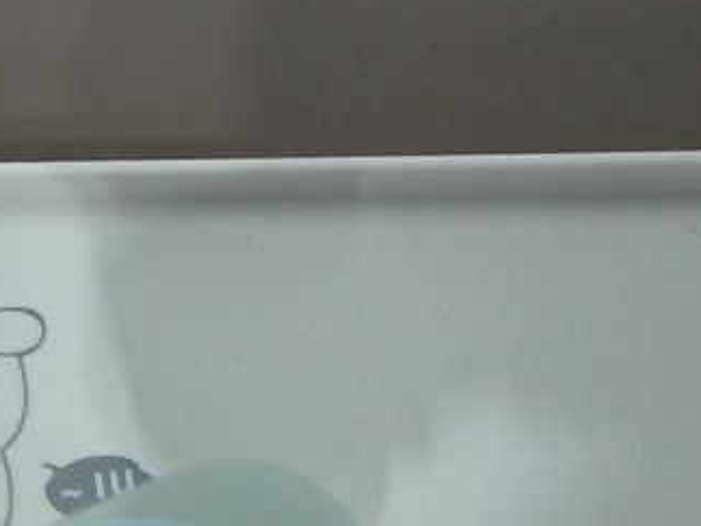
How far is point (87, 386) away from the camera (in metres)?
0.246

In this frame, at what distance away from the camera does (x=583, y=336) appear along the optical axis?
0.227m

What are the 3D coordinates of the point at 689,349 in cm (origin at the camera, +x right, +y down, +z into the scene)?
(7.4, 1.9, 22.4)

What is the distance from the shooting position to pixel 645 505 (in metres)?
0.229

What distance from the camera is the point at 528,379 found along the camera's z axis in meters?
0.230

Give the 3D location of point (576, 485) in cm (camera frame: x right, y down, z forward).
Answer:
(5.0, 4.9, 23.1)

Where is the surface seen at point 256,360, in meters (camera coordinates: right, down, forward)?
(-0.022, 0.023, 0.239)

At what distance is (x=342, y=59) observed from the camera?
23.3 cm

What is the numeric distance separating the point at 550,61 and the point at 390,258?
5.8 cm

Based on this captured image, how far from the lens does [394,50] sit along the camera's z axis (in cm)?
23.1

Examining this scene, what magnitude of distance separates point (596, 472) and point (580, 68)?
0.298 ft

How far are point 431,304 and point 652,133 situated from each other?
63 millimetres

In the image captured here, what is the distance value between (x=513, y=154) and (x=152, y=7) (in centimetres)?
9.4

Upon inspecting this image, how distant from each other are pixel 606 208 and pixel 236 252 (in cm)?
8.5

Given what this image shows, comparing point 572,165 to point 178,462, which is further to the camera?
point 178,462

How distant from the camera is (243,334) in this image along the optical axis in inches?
9.40

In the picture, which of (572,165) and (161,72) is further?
(161,72)

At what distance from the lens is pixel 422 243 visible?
0.755ft

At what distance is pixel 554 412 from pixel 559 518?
0.024 meters

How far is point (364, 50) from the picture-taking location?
23.2 cm
